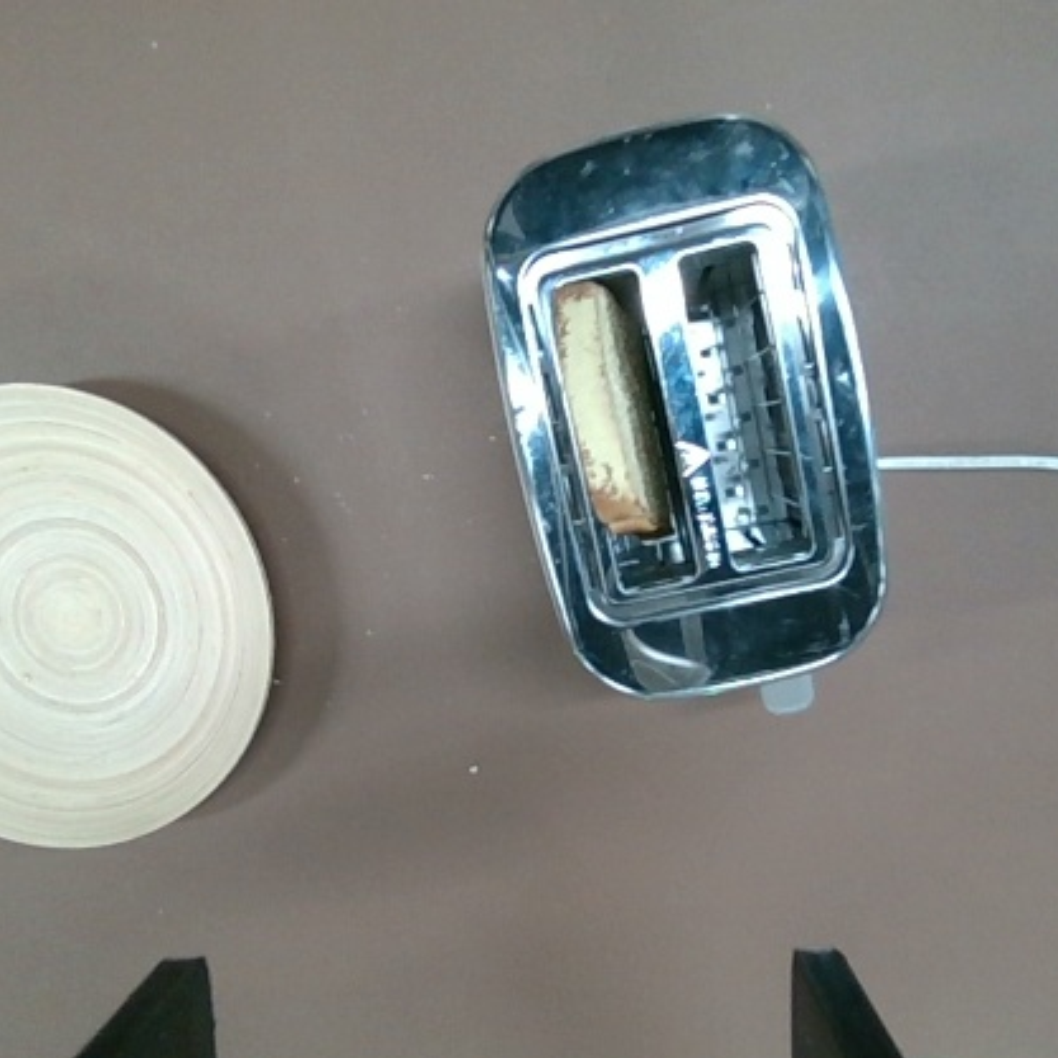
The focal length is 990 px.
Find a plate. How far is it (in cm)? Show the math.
Position in the image: (46, 633)
Opposite edges: (45, 386), (45, 843)
Size in the image = 843 - 386 = 457 px
Real size ≈ 30.9 cm
Depth = focal length * real size / size in the image = 990 * 30.9 / 457 = 66.9 cm
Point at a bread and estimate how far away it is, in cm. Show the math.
Position in the image: (610, 404)
Opposite edges: (588, 282), (635, 534)
Size in the image = sqrt((635 - 588)^2 + (534 - 282)^2) = 256 px
Real size ≈ 11.2 cm
Depth = focal length * real size / size in the image = 990 * 11.2 / 256 = 43.3 cm
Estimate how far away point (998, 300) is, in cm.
57.6
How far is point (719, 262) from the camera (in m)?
0.42
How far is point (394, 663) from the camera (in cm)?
65.4
